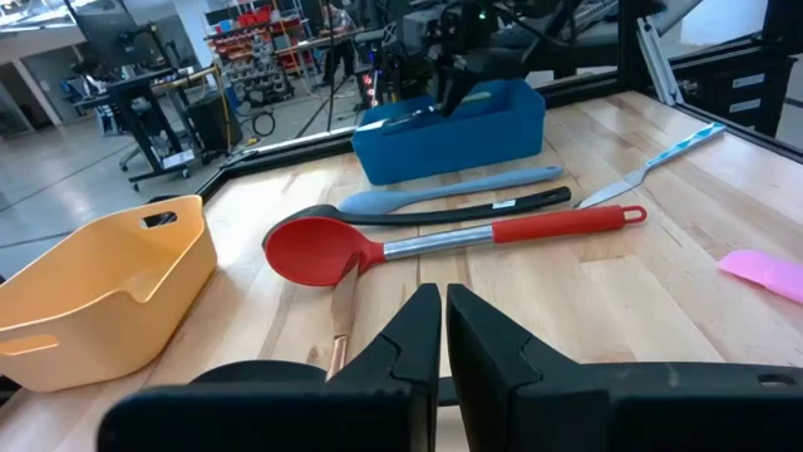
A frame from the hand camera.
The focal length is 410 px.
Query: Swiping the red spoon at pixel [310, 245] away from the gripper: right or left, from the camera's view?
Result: left
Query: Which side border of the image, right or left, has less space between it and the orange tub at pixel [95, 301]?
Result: left
